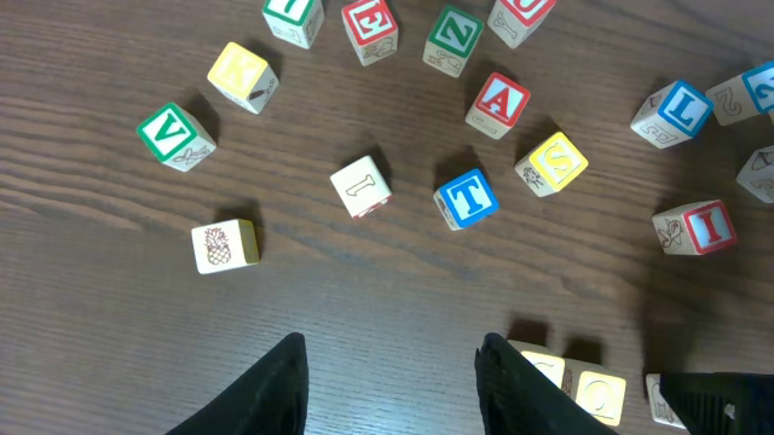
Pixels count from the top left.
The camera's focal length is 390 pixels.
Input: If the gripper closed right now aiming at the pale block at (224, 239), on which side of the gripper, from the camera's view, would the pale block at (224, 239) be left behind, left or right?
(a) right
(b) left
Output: (b) left
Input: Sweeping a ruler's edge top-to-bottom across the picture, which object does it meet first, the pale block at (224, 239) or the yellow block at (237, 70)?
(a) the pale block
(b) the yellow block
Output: (b) the yellow block
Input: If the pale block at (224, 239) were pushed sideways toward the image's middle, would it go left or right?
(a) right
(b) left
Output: (a) right
